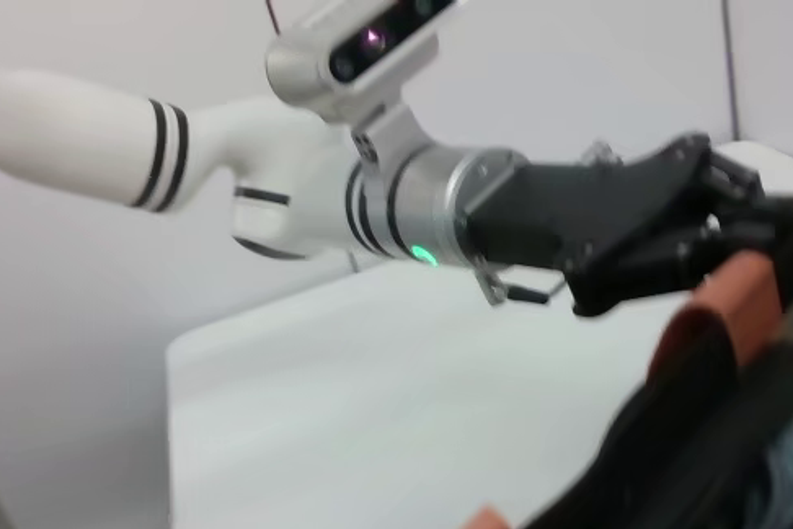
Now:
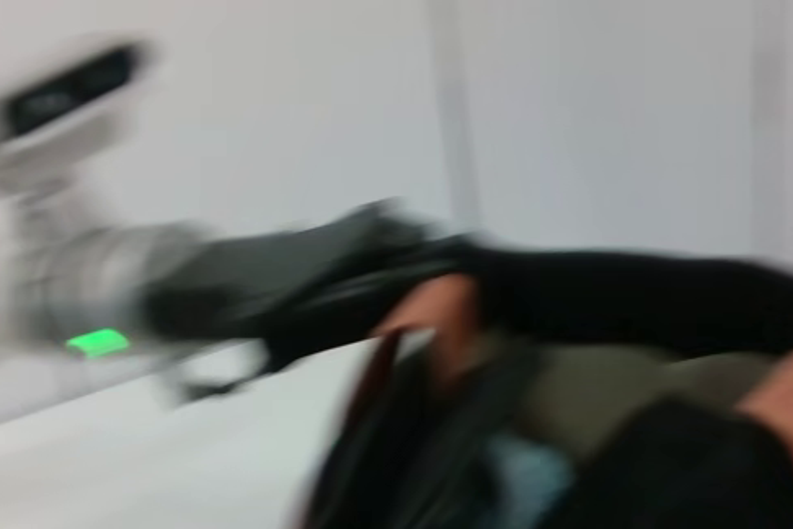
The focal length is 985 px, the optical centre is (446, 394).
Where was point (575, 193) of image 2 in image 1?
out of view
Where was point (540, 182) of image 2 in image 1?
out of view
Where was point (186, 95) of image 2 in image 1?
out of view
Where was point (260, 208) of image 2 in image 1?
[560, 77]
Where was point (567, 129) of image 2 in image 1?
out of view
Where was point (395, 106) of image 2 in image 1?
out of view
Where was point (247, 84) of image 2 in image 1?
out of view
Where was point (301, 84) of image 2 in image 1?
out of view
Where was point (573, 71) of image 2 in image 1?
out of view
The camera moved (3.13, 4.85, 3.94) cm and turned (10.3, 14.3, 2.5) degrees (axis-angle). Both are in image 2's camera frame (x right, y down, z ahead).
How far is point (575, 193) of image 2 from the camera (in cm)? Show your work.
Match in image 1: out of view, so can't triangulate
Depth ~ 77.5 cm
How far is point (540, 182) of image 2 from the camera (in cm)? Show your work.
Match in image 1: out of view, so can't triangulate
Depth ~ 81.1 cm
